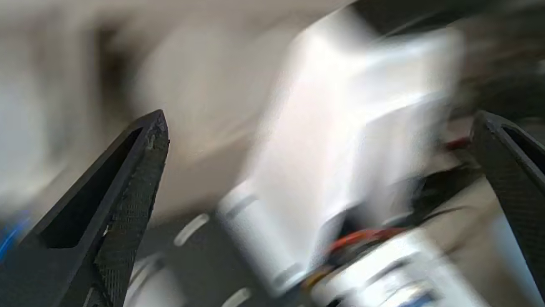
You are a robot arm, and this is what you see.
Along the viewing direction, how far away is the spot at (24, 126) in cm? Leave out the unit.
84.4
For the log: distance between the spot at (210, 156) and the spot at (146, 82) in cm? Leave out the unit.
26.4
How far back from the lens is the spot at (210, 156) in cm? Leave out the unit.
108.0
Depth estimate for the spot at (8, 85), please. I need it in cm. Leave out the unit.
80.0
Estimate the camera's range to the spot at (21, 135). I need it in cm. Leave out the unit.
84.9
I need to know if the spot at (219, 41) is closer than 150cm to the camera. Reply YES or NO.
YES
